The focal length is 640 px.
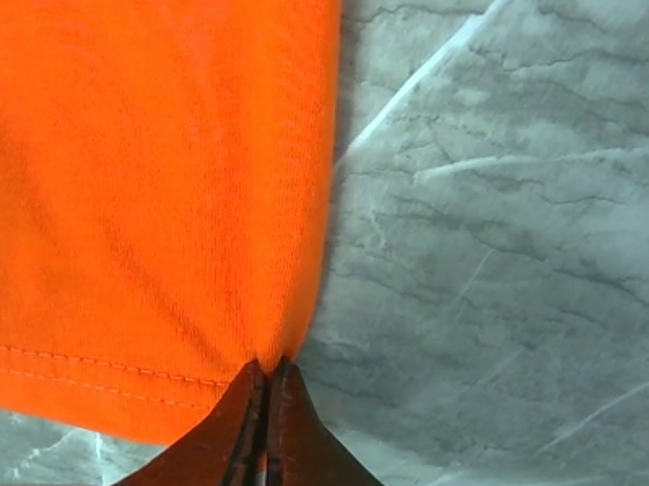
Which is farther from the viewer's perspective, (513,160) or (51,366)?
(51,366)

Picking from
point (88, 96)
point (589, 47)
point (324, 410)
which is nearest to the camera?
point (589, 47)

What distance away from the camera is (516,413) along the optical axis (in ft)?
0.46

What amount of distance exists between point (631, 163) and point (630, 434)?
0.06 metres

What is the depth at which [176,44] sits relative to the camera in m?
0.12

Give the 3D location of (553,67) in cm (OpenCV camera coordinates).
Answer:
(3.6, -2.7, 10.4)

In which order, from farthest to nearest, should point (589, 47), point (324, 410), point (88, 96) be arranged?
point (324, 410) → point (88, 96) → point (589, 47)

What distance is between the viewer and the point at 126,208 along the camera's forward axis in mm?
135

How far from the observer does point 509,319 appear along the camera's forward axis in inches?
5.03

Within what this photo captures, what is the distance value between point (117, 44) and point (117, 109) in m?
0.01

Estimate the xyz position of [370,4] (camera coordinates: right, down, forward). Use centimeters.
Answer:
(0.7, -3.8, 10.6)

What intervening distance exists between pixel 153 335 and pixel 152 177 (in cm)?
3.9

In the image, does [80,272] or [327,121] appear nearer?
[327,121]

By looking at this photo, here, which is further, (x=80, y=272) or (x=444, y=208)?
(x=80, y=272)

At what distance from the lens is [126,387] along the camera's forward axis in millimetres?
156

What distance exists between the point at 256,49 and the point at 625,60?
5.9 centimetres

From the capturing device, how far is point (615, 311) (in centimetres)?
12.2

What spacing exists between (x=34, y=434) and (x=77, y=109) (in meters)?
0.10

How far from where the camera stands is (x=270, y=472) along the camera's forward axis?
0.270ft

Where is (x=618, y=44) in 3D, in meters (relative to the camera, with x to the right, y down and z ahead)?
(0.044, -0.030, 0.101)

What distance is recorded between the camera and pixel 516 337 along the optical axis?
0.13 meters

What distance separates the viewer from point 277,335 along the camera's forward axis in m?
0.14

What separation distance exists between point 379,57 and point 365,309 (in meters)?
0.05
